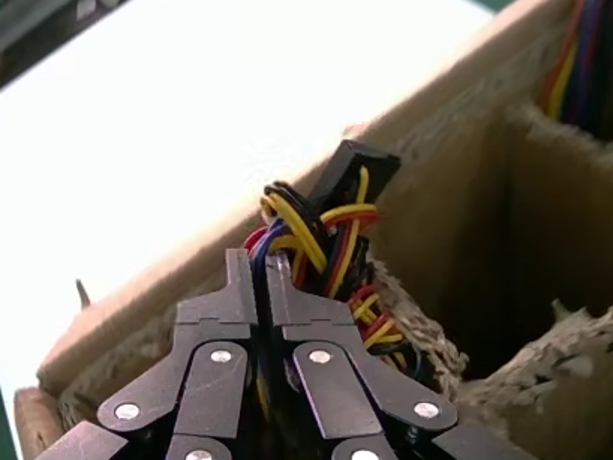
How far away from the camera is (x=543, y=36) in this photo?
0.235 metres

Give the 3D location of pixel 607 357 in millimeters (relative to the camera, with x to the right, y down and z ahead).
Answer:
(79, 34, 185)

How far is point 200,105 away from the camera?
0.719 meters

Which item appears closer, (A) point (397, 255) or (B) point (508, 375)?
(B) point (508, 375)

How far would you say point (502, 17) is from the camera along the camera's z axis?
0.240 metres

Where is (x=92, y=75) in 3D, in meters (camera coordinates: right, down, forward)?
(-0.279, -0.201, 0.828)

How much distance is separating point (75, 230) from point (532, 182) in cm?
53.5

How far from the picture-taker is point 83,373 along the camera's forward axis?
8.16 inches

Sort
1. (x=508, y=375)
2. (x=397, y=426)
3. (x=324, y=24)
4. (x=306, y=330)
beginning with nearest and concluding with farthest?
1. (x=397, y=426)
2. (x=306, y=330)
3. (x=508, y=375)
4. (x=324, y=24)

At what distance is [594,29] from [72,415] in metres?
0.208

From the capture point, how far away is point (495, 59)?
231mm

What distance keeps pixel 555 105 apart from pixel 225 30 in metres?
0.605

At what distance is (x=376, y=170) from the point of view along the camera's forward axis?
0.184m

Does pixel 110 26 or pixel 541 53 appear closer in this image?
pixel 541 53

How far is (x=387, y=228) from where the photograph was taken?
244mm

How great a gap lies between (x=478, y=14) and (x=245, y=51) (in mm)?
248

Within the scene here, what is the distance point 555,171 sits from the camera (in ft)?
0.754

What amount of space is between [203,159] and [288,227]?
51.4 centimetres

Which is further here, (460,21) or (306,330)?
(460,21)

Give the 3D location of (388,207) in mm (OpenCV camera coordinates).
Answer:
(28, -8, 237)

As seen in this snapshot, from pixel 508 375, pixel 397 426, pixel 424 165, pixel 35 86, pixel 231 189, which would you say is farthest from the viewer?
pixel 35 86

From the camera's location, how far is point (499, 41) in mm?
231

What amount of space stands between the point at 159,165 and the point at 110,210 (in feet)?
0.232
